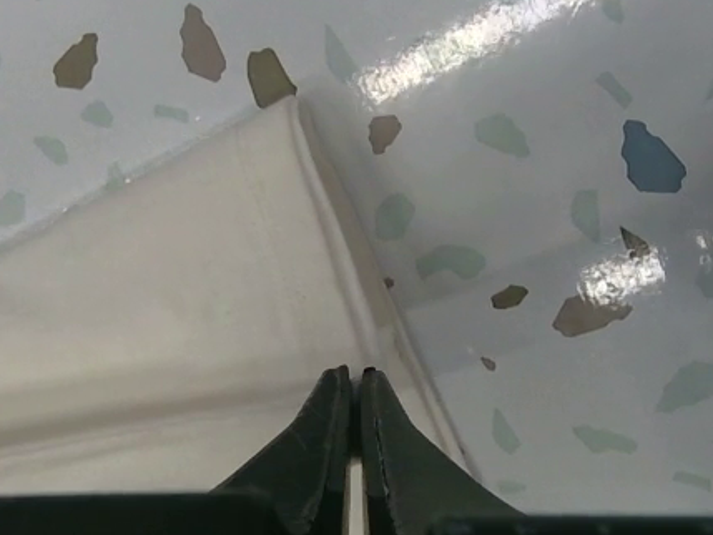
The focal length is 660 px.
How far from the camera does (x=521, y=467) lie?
198mm

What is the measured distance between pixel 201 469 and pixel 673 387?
6.03 inches

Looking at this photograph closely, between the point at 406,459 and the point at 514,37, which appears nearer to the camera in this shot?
the point at 406,459

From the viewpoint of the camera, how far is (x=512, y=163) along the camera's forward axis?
6.96 inches

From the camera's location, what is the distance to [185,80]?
7.52 inches

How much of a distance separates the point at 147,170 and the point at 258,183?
37 mm

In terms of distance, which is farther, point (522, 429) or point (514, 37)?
point (522, 429)

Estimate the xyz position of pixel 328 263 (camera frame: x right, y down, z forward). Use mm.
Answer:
(-8, -1, 192)

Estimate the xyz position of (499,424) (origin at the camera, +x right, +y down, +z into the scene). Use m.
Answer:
(0.043, 0.048, 0.196)

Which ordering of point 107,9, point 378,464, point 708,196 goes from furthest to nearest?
point 107,9, point 708,196, point 378,464

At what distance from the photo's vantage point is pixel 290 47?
18.2 cm

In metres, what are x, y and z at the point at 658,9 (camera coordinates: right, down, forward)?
(0.073, -0.063, 0.161)

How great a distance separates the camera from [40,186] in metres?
0.210

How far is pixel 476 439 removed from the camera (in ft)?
0.652

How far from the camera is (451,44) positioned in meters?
0.173

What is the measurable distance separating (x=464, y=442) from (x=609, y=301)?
0.061m

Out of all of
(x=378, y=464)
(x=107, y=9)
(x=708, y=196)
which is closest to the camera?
(x=378, y=464)

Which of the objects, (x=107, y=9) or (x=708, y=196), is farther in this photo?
(x=107, y=9)

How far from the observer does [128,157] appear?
0.201 meters

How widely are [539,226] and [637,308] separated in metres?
0.035

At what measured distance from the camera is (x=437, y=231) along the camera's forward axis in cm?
18.6

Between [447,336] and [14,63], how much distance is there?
154 millimetres
